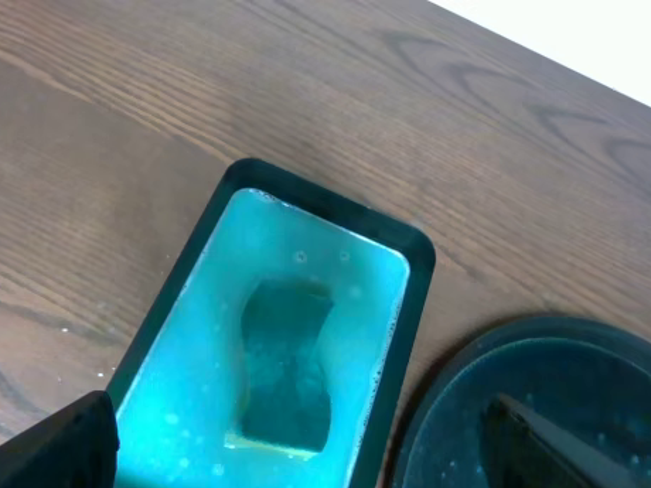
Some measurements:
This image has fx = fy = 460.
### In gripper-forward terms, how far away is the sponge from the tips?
Around 191 millimeters.

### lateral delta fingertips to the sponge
10 millimeters left.

